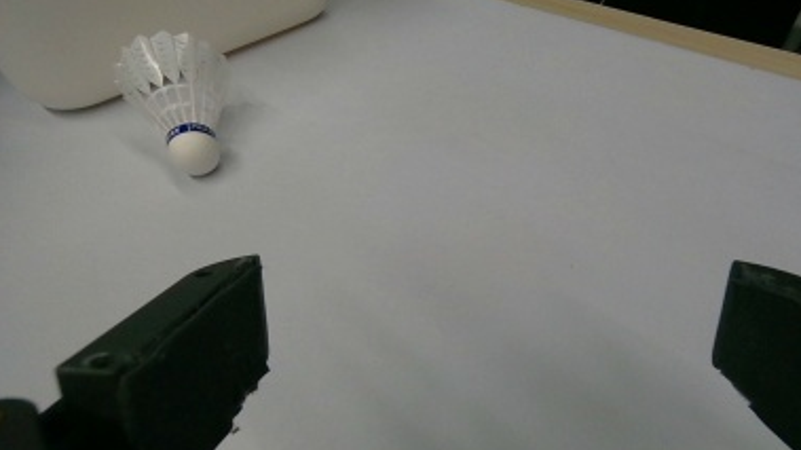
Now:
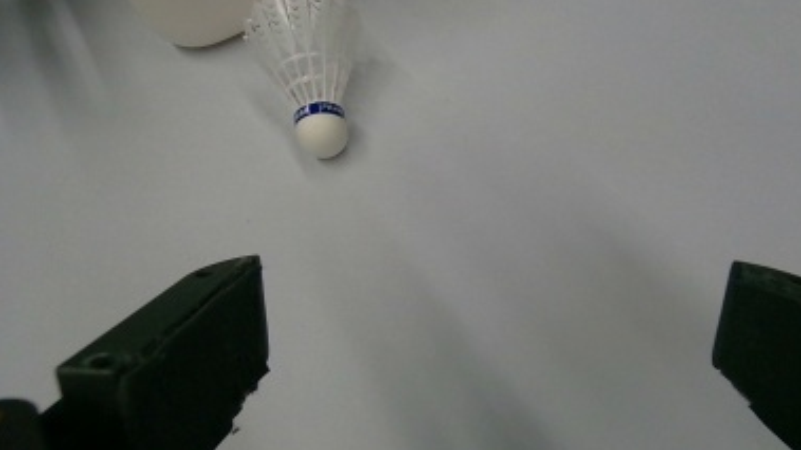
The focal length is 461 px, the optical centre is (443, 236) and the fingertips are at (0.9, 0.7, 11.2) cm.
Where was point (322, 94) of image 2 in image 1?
[191, 117]
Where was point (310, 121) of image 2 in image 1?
[180, 140]
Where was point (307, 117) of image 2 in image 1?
[177, 136]
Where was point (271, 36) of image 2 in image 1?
[140, 74]
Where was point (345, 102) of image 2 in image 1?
[218, 130]
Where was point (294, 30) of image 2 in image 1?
[161, 67]
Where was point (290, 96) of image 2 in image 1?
[161, 123]
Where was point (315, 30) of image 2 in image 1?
[182, 66]
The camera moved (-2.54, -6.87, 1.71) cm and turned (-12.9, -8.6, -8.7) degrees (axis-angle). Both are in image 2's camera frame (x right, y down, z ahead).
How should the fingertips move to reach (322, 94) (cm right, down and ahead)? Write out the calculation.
In image 1: (191, 117)
Lens distortion: small
Without the rotation = (191, 117) rotated by (12.9, 8.6, 8.7) degrees = (284, -24)
Shift in y = -24 - 94 = -118 px
Pixels from centre = -24 - 236 = -260 px
Depth = (focal length * move down - pixels from centre * move ahead) / shift = (461 * (-6.87) - (-260) * 1.71) / (-118) = (-3167.07 - (-444.6)) / (-118) = -2722.47 / (-118) = 23.1 cm
Right of the camera = (x - centre x) * depth / focal length = (322 - 443) * 23.1 / 461 = -6.1 cm
Down from the camera = (y - centre y) * depth / focal length = (94 - 236) * 23.1 / 461 = -7.1 cm
From the fingertips = (right, down, depth) - fingertips = (-6.1, -7.1, 23.1) - (0.9, 0.7, 11.2) = (-7.0, -7.8, 11.9) cm
Would the fingertips close on that exact spot? no
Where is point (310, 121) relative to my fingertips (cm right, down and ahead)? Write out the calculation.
In image 1: (180, 140)
Lens distortion: small
Without the rotation = (180, 140) rotated by (12.9, 8.6, 8.7) degrees = (273, 0)
Shift in y = 0 - 121 = -121 px
Pixels from centre = 0 - 236 = -236 px
Depth = (focal length * move down - pixels from centre * move ahead) / shift = (461 * (-6.87) - (-236) * 1.71) / (-121) = (-3167.07 - (-403.56)) / (-121) = -2763.51 / (-121) = 22.8 cm
Right of the camera = (x - centre x) * depth / focal length = (310 - 443) * 22.8 / 461 = -6.6 cm
Down from the camera = (y - centre y) * depth / focal length = (121 - 236) * 22.8 / 461 = -5.7 cm
From the fingertips = (right, down, depth) - fingertips = (-6.6, -5.7, 22.8) - (0.9, 0.7, 11.2) = (-7.5, -6.4, 11.6) cm
Would the fingertips close on that exact spot? no
